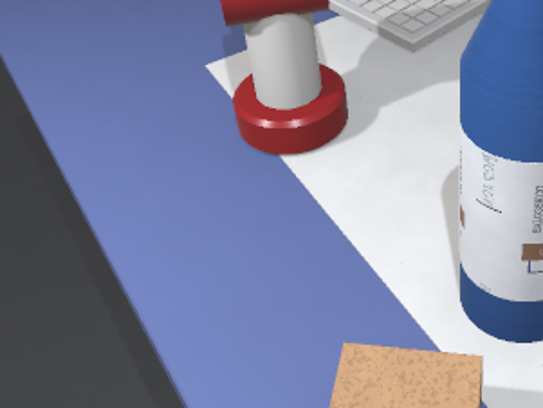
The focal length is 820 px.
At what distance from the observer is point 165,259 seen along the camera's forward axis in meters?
0.614

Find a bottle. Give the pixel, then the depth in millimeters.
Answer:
(531, 112), 389 millimeters

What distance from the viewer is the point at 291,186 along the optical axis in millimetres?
650

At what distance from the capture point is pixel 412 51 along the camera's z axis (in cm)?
75.8

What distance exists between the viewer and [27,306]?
178.6 cm

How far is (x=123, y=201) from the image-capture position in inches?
26.28

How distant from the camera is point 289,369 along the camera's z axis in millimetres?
528
